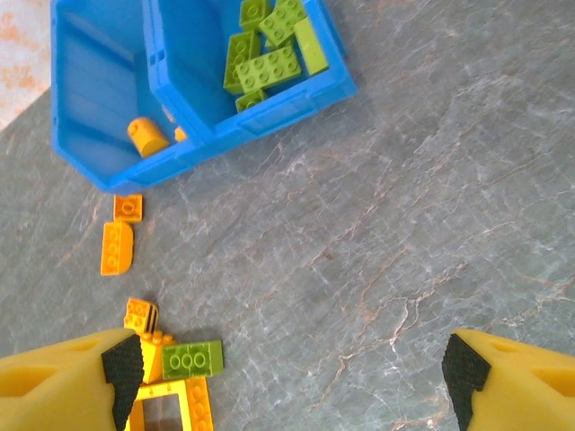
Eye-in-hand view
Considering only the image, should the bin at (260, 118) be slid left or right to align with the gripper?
right

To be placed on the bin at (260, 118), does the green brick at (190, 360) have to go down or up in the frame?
up

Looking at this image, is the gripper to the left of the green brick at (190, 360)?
Nope

